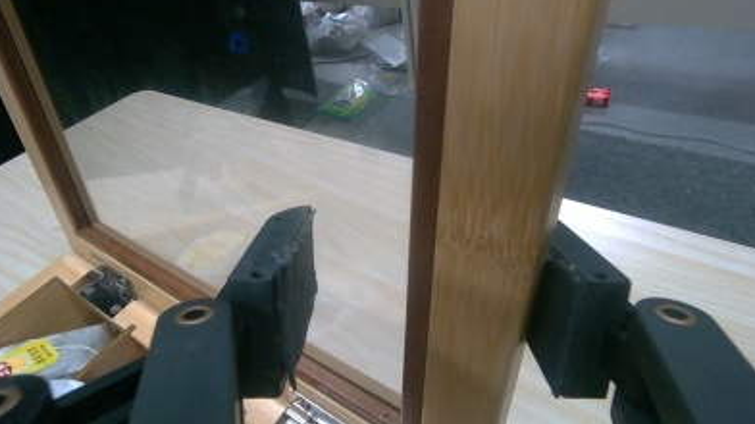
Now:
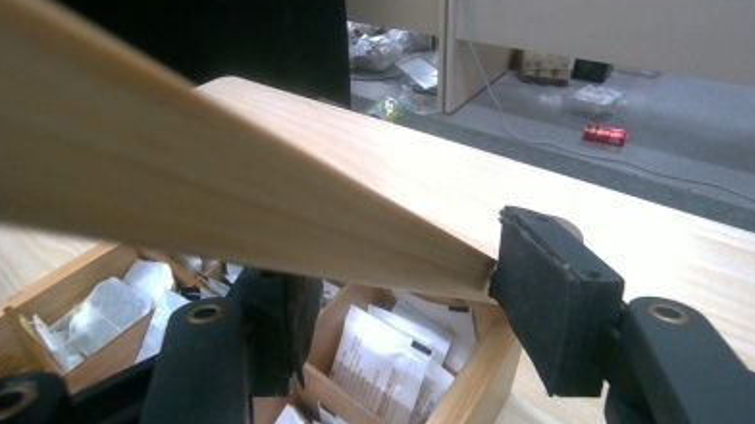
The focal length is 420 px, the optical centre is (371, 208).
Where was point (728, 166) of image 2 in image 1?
[720, 117]
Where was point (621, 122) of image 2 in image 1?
[603, 80]
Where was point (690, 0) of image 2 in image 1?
out of view
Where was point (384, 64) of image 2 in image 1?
[350, 44]
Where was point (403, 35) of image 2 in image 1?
[368, 10]
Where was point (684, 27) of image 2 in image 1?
out of view
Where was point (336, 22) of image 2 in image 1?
[287, 5]
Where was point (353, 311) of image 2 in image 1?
out of view
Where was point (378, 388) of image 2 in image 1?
out of view
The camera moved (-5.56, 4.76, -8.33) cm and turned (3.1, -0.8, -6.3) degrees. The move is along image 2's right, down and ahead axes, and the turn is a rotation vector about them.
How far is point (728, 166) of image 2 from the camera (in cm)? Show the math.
In image 1: (720, 117)
Lens distortion: small
Corrected for the turn = (720, 117) rotated by (-3.1, 0.8, 6.3) degrees = (734, 179)
Parallax in y = 179 − 166 = 13 px
Pixels from centre = 179 − 208 = -29 px
Depth = (focal length × move down − pixels from centre × move ahead) ÷ parallax = (420 × 4.76 − (-29) × (-8.33)) ÷ 13 = (1999.2 − 241.57) ÷ 13 = 1757.63 ÷ 13 = 135.2 cm
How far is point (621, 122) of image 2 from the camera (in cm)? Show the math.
In image 1: (603, 80)
Lens distortion: small
Corrected for the turn = (603, 80) rotated by (-3.1, 0.8, 6.3) degrees = (619, 130)
Parallax in y = 130 − 122 = 8 px, too small to triangulate
Estimated depth ≈ 162.5 cm
